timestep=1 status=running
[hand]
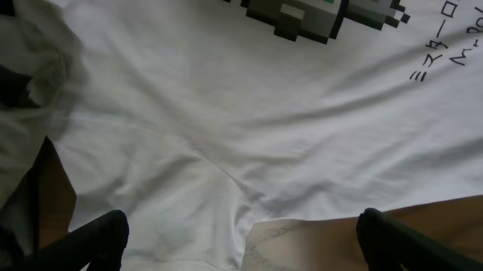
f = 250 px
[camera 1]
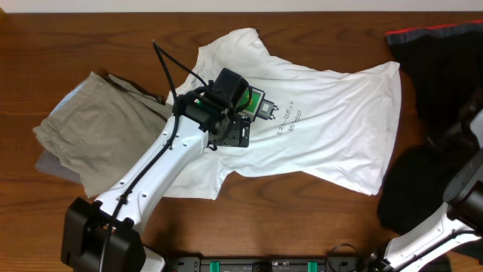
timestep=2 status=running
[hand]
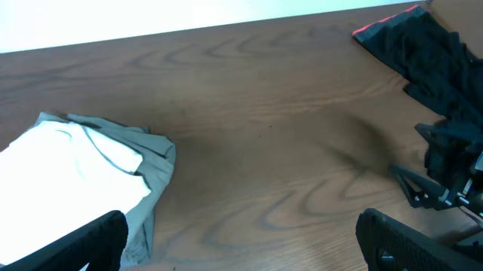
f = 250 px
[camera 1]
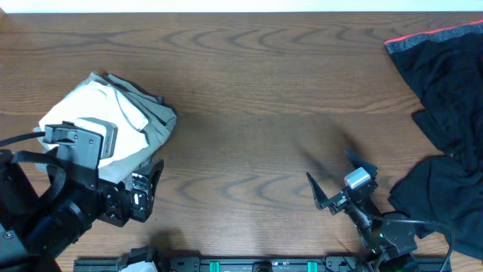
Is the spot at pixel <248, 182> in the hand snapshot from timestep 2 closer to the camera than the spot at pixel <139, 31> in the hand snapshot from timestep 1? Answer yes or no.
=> No
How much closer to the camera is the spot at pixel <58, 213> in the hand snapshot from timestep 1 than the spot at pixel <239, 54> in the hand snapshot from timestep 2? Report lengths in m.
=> 0.459 m
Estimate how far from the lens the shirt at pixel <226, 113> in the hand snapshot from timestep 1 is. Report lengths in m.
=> Around 0.214 m
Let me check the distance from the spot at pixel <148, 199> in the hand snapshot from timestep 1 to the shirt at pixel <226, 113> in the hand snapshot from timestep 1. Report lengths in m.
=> Around 0.111 m
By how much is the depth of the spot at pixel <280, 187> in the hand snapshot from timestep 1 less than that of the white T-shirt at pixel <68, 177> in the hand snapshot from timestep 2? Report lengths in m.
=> 0.157 m
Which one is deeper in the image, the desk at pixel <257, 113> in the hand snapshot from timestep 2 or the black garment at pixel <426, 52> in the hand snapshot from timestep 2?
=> The black garment
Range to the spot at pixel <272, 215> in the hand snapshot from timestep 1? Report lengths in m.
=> Around 0.234 m
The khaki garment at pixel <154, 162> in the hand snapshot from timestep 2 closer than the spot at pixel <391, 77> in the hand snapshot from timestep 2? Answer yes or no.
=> Yes
